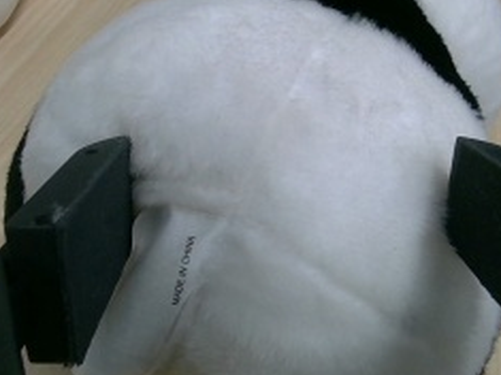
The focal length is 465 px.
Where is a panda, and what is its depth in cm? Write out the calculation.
Location: (280, 94)
Opposite edges: (26, 136), (484, 136)
Apparent span = 484 - 26 = 458 px
Real span ≈ 11.0 cm
Distance = focal length · real span / apparent span = 465 · 11.0 / 458 = 11.2 cm
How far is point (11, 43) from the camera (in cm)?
25.0
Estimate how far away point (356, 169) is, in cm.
9.0
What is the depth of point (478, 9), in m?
0.158
